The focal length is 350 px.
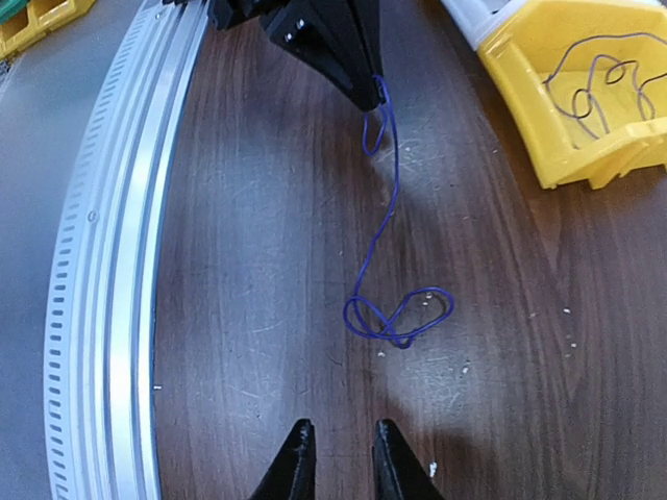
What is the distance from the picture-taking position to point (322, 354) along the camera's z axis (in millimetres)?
200

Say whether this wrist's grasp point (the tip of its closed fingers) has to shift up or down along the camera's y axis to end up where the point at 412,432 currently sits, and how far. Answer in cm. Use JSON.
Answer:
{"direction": "down", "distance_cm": 5.1}

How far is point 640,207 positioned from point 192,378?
1.110ft

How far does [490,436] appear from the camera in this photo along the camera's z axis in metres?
0.17

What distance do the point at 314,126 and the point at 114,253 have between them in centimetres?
18.5

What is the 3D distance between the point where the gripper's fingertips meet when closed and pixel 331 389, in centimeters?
10.5

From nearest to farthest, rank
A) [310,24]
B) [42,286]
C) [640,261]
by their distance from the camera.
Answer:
[310,24] → [640,261] → [42,286]

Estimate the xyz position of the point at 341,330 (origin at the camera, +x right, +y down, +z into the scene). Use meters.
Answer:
(0.001, 0.048, 0.203)

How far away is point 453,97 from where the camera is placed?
0.788ft

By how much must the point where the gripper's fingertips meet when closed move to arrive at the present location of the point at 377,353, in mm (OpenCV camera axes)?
(21, 6, 104)

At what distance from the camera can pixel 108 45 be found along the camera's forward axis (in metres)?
0.34

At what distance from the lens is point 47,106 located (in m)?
0.33

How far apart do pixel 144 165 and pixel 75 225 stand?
88 millimetres

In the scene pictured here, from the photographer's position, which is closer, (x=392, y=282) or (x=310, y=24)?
(x=310, y=24)

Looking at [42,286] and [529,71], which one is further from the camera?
[42,286]

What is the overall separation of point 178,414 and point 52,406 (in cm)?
13.9

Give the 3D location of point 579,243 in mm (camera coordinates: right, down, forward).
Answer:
(159, -3, 196)

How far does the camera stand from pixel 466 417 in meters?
0.18

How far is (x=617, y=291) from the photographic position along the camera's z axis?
0.18m

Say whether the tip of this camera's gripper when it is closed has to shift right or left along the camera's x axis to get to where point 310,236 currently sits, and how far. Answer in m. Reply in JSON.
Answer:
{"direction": "left", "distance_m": 0.020}

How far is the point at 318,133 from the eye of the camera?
24.6 cm

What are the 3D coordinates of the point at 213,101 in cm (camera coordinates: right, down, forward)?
(-10.8, -12.5, 27.2)

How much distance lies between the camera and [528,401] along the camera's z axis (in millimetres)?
174

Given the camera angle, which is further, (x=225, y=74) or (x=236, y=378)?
(x=225, y=74)

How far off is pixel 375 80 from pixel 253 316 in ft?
0.51

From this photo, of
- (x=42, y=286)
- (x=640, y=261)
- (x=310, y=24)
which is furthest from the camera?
(x=42, y=286)

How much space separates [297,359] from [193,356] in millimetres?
71
